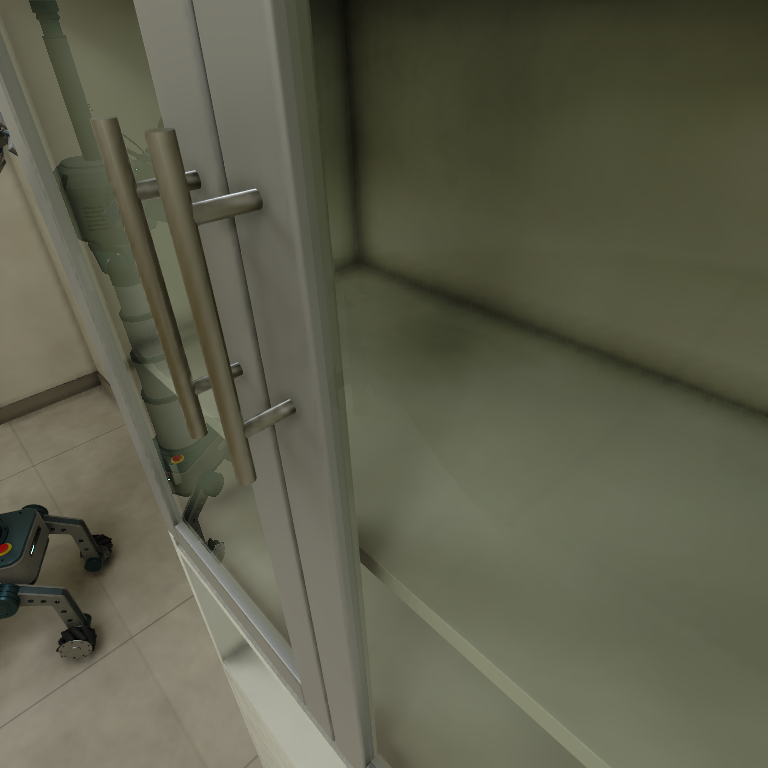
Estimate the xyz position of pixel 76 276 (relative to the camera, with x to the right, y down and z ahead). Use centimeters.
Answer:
(-30.3, -10.6, 51.1)

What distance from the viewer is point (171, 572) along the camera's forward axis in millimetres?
1978

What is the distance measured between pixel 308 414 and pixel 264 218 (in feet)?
0.31

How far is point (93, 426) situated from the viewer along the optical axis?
107.77 inches

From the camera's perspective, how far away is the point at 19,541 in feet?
5.32

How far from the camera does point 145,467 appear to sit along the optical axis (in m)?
0.69

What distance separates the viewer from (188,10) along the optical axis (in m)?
0.19

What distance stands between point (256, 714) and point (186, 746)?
0.81 m

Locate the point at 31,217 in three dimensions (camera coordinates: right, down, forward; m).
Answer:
(-1.710, -0.808, 2.518)

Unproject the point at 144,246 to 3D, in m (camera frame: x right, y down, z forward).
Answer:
(-0.105, -0.060, 0.228)

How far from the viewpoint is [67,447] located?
2.60 metres

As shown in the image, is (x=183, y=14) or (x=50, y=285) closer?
(x=183, y=14)

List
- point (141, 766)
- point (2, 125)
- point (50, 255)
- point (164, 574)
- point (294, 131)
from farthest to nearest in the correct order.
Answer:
point (50, 255)
point (164, 574)
point (141, 766)
point (2, 125)
point (294, 131)

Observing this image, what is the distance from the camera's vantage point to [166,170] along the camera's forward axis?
0.17 metres

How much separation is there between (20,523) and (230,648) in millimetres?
1146

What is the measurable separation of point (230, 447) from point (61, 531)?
6.520 ft

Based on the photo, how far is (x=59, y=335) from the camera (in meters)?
2.81

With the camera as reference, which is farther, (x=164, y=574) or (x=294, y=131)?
(x=164, y=574)

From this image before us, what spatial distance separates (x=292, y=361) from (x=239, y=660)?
0.92 metres

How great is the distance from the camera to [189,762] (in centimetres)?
145.9

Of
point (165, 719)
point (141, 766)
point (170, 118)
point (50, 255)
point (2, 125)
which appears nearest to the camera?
point (170, 118)

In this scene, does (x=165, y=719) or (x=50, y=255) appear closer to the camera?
(x=165, y=719)

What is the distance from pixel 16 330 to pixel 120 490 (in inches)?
42.32
